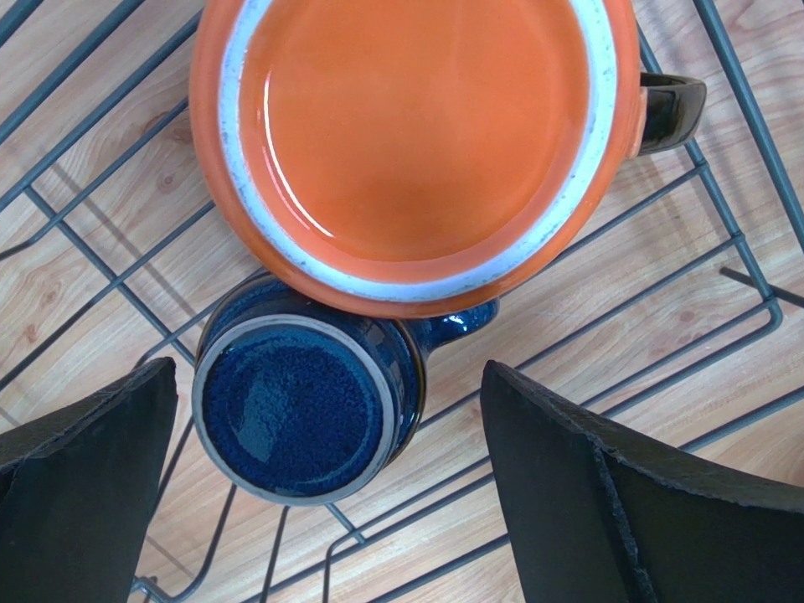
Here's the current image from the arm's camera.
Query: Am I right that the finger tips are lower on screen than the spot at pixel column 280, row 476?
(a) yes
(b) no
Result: b
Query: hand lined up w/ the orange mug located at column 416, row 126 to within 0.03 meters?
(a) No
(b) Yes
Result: a
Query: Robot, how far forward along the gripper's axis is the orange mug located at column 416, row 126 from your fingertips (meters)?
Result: 0.007 meters
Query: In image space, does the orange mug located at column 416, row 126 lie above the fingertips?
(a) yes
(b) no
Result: a
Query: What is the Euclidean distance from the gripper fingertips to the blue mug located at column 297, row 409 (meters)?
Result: 0.020 meters
